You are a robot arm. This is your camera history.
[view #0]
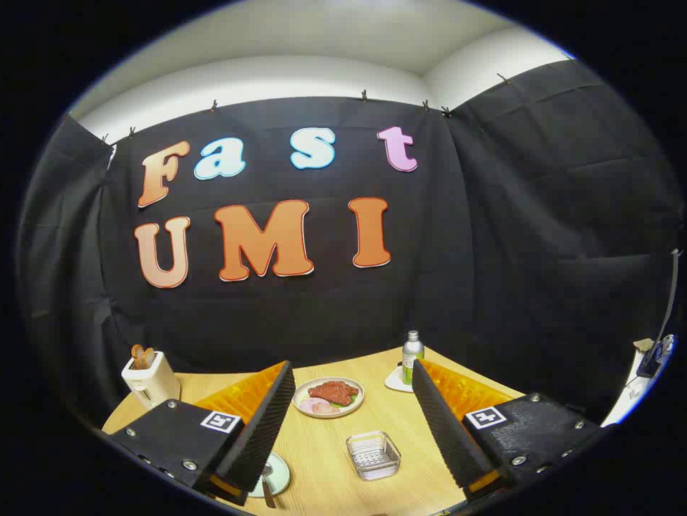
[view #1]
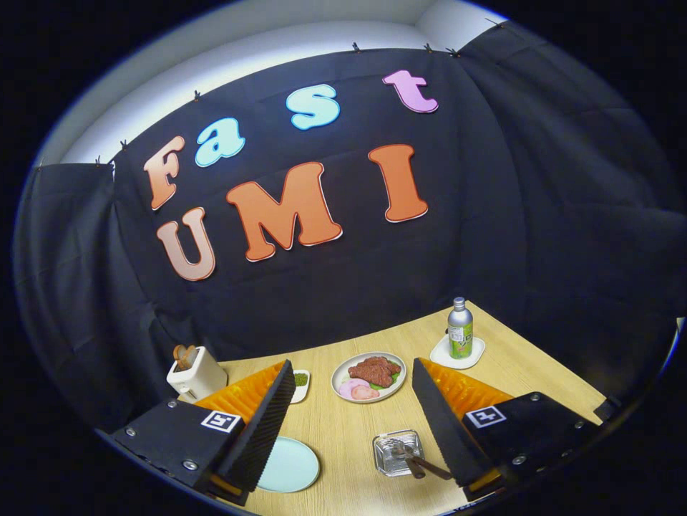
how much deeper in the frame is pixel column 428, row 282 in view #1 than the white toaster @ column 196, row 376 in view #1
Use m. 0.369 m.
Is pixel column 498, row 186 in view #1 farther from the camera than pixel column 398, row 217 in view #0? No.
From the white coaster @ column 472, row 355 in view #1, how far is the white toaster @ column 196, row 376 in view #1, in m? 0.734 m.
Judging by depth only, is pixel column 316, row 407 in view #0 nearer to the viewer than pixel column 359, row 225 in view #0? Yes.
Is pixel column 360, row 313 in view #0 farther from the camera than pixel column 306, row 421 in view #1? Yes.
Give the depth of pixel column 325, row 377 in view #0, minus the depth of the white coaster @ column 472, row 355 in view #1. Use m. 0.128 m.
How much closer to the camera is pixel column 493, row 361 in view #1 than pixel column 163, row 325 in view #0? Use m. 0.314 m.
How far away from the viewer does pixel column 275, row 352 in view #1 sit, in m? 0.896 m.
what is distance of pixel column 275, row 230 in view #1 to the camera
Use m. 0.814 m.
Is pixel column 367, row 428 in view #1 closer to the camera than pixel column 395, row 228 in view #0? Yes.
